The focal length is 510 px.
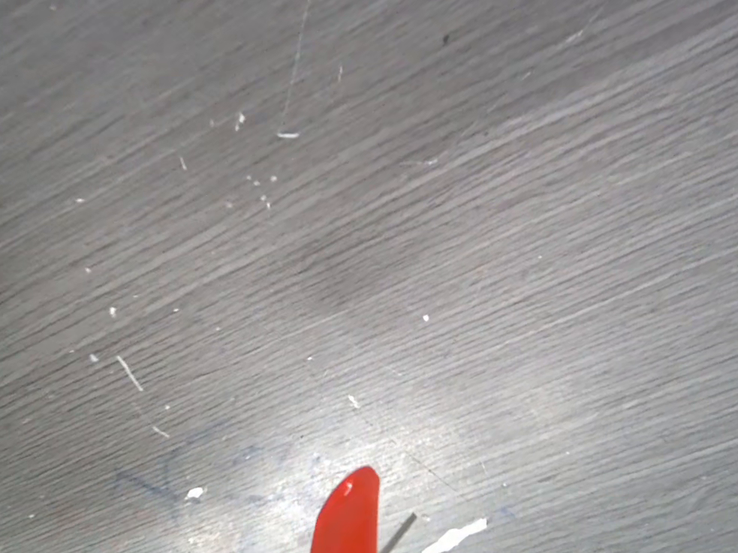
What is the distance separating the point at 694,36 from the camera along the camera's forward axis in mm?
178

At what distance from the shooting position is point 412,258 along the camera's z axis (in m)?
0.19

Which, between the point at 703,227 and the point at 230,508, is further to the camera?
the point at 230,508

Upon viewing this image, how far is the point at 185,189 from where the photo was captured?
18.9 cm

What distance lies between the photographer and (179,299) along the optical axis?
0.20m

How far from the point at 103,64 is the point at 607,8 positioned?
17.3cm

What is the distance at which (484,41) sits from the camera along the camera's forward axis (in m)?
0.18

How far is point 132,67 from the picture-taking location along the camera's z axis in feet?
0.60

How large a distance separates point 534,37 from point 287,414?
156 mm

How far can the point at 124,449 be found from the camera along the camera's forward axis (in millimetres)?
207

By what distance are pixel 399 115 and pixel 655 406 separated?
0.14 meters

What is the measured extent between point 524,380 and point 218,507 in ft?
0.45

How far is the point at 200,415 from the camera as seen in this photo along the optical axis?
0.20 meters

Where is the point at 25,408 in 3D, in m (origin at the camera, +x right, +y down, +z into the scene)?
(-0.148, 0.053, 0.205)

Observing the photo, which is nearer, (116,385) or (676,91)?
(676,91)

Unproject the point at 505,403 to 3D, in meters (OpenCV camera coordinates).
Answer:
(0.053, 0.047, 0.198)

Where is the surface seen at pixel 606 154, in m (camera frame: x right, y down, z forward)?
(0.081, -0.038, 0.184)

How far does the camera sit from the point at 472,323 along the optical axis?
19.4 centimetres

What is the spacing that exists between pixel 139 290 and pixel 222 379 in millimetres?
46

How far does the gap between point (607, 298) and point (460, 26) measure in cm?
10.3
